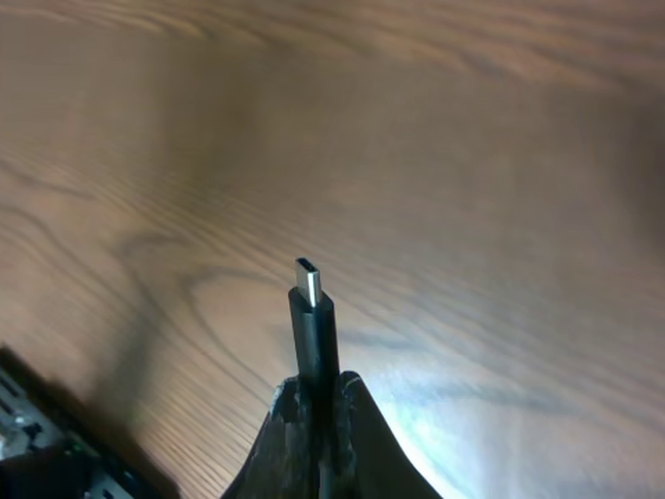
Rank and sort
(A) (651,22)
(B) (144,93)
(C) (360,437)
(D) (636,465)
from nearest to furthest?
(C) (360,437), (D) (636,465), (A) (651,22), (B) (144,93)

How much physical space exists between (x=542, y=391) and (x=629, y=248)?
0.303ft

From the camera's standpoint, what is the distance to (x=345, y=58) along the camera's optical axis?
0.344 m

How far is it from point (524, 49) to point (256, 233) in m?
0.227

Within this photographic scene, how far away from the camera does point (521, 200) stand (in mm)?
280

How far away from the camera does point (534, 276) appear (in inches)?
10.67

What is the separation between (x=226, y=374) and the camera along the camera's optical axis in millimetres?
355

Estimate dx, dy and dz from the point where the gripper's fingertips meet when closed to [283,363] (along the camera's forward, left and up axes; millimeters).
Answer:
(239, 32, -51)

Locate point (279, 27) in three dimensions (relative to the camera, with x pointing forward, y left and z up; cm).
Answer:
(37.5, 4.5, 18.8)

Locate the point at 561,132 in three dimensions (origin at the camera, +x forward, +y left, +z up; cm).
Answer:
(27.5, -13.7, 7.0)

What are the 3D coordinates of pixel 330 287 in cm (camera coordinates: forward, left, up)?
(32.6, 0.2, -2.7)

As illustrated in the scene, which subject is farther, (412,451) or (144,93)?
(144,93)

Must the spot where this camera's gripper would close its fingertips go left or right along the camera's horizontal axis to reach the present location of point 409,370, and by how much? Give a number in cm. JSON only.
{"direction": "right", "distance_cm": 5.5}

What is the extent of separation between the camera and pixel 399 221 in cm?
31.0

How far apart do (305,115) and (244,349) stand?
0.625ft

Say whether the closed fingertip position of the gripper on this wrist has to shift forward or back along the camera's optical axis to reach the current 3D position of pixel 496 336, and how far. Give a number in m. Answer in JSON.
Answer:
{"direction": "forward", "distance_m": 0.181}

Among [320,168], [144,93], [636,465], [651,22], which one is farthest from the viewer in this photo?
[144,93]

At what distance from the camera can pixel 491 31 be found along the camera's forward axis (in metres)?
0.300

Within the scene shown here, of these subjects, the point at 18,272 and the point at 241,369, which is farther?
the point at 18,272

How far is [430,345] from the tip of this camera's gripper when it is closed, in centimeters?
20.9

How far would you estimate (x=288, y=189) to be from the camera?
0.352 m

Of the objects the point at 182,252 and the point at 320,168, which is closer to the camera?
the point at 320,168

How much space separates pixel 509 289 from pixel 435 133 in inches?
4.44

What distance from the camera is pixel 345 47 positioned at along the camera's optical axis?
346 mm

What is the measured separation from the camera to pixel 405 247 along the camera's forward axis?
0.307 m

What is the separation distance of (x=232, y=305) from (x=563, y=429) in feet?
0.790

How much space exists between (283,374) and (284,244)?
0.098 meters
